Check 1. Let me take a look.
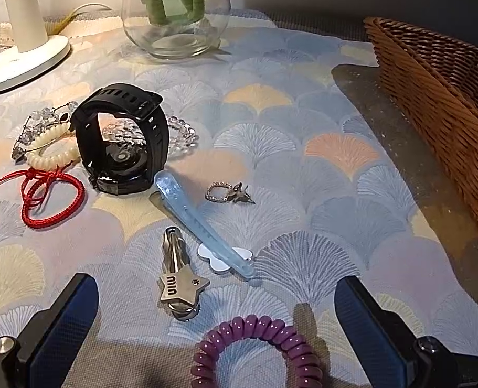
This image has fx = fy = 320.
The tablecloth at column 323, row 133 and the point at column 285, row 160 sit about five centimetres from each other.
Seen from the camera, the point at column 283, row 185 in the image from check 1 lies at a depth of twenty centimetres.
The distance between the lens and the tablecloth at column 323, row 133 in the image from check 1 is twenty-four centimetres.
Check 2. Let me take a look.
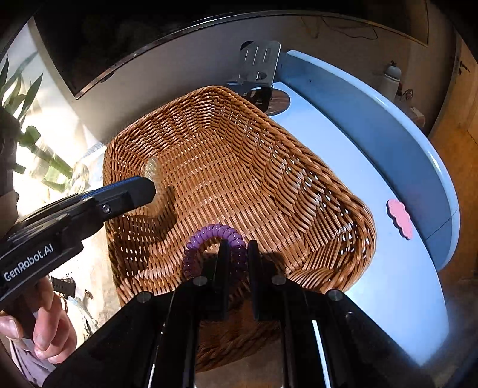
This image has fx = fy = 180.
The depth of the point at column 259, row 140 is nineteen centimetres.
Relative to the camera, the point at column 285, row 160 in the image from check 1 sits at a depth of twenty-two centimetres.
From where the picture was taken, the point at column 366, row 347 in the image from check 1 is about nine centimetres away.
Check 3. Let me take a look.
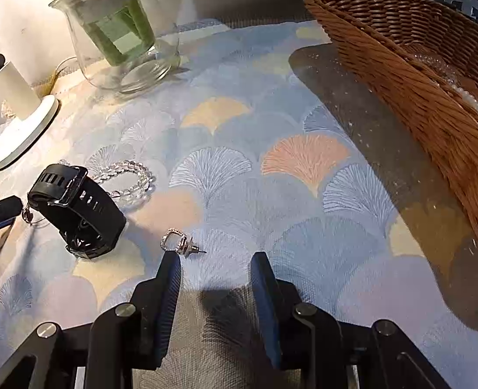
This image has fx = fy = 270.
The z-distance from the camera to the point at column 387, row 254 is twelve centimetres.
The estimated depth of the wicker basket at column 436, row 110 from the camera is ten centimetres.
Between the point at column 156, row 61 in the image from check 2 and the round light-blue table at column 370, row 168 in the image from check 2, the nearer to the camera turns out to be the round light-blue table at column 370, row 168 in the image from check 2.
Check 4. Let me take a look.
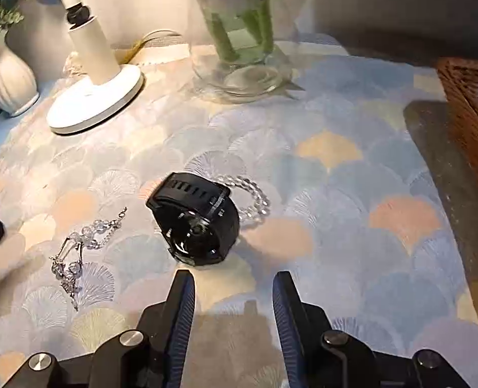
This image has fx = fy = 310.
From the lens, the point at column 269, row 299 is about nineteen centimetres away.
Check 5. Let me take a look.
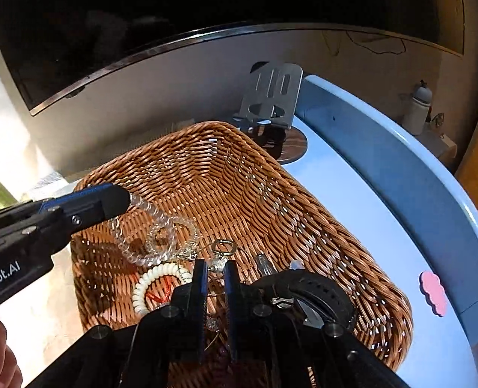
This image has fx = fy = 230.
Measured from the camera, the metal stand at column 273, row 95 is twenty-six centimetres away.
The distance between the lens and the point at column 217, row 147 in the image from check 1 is twenty-three centimetres.
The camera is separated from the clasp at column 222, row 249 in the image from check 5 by twenty centimetres.
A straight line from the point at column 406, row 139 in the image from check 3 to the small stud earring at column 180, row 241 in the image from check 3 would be seventeen centimetres long.
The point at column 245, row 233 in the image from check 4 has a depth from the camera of twenty-three centimetres.
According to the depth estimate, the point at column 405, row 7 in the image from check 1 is thirty-eight centimetres from the camera.
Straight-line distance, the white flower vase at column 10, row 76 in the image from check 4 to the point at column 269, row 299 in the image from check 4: fifty-nine centimetres.
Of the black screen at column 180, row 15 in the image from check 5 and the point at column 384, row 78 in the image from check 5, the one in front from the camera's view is the black screen at column 180, row 15 in the image from check 5.
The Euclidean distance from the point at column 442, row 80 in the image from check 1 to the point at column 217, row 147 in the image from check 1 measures seventeen centimetres.
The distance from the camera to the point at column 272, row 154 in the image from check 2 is seventeen centimetres.
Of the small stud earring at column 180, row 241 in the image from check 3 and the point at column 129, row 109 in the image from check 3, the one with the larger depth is the point at column 129, row 109 in the image from check 3.
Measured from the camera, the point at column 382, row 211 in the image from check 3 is fourteen centimetres away.
